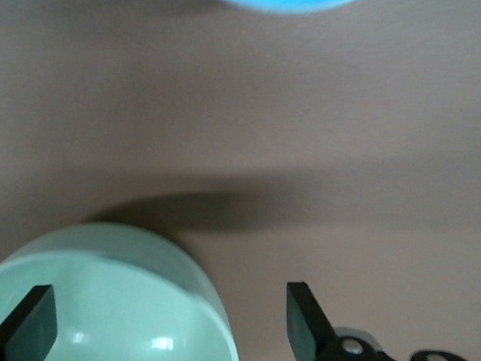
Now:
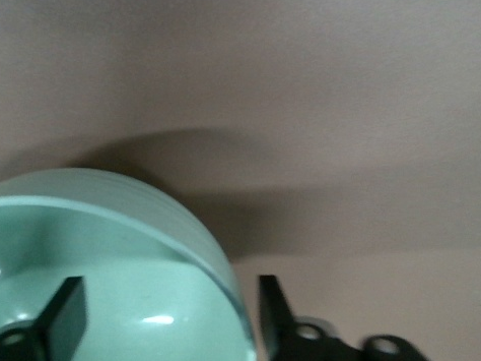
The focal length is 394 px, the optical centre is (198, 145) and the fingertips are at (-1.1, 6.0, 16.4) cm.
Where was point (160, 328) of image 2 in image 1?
[161, 351]
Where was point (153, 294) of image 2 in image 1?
[156, 322]
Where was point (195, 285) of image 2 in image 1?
[191, 315]
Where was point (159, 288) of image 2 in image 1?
[161, 317]
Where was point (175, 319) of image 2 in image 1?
[173, 343]
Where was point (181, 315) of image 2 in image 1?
[179, 338]
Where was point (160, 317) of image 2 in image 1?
[162, 341]
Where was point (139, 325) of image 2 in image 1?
[144, 348]
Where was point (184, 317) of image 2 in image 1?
[181, 340]
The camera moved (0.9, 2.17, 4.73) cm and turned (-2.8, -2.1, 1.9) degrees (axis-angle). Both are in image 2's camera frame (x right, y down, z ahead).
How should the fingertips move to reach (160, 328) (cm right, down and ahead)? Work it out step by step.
Same point in image 1: (161, 351)
Lens distortion: small
Corrected for the turn = (161, 351) rotated by (2.8, 2.1, -1.9) degrees = (183, 327)
Parallax in x = 183 - 160 = 23 px
Pixels from centre = 183 - 198 = -15 px
Depth = (focal length · move right - pixels from centre · move ahead) / parallax = (394 · 0.9 - (-15) · 4.73) / 23 = (354.6 - (-70.95)) / 23 = 425.55 / 23 = 18.5 cm
Right of the camera = (x - centre x) · depth / focal length = (160 - 198) · 18.5 / 394 = -1.8 cm
Down from the camera = (y - centre y) · depth / focal length = (328 - 145) · 18.5 / 394 = 8.6 cm
From the fingertips = (right, down, depth) - fingertips = (-1.8, 8.6, 18.5) - (-1.1, 6.0, 16.4) = (-0.7, 2.6, 2.1) cm
Between the fingers? no
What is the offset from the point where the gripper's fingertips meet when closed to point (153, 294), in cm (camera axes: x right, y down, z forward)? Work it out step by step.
Same point in image 1: (156, 322)
Lens distortion: small
Corrected for the turn = (156, 322) rotated by (2.8, 2.1, -1.9) degrees = (177, 300)
Parallax in x = 177 - 153 = 24 px
Pixels from centre = 177 - 198 = -21 px
Depth = (focal length · move right - pixels from centre · move ahead) / parallax = (394 · 0.9 - (-21) · 4.73) / 24 = (354.6 - (-99.33)) / 24 = 453.93 / 24 = 18.9 cm
Right of the camera = (x - centre x) · depth / focal length = (153 - 198) · 18.9 / 394 = -2.2 cm
Down from the camera = (y - centre y) · depth / focal length = (294 - 145) · 18.9 / 394 = 7.1 cm
From the fingertips = (right, down, depth) - fingertips = (-2.2, 7.1, 18.9) - (-1.1, 6.0, 16.4) = (-1.1, 1.1, 2.5) cm
Between the fingers? no
